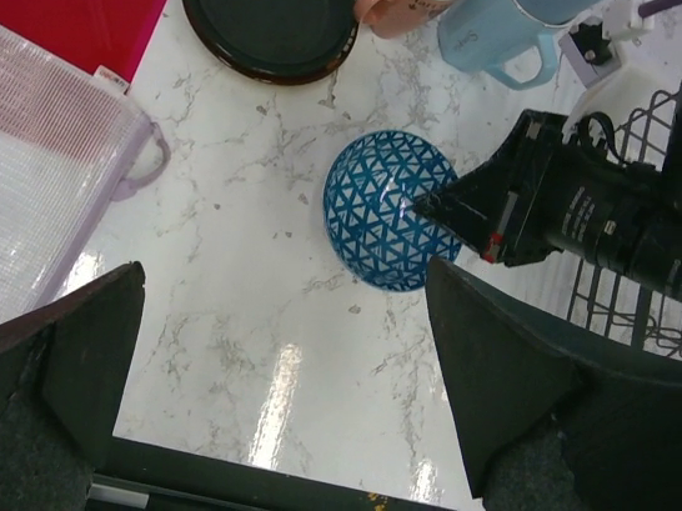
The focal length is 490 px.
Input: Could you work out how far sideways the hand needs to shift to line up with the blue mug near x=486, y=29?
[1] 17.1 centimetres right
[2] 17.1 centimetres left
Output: [1] 17.1 centimetres right
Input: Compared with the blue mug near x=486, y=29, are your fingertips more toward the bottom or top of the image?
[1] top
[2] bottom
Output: [2] bottom
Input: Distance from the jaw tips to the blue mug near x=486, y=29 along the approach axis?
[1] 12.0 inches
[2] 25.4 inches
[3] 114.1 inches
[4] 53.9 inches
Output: [1] 12.0 inches
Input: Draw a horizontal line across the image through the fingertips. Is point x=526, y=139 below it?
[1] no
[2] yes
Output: [1] no
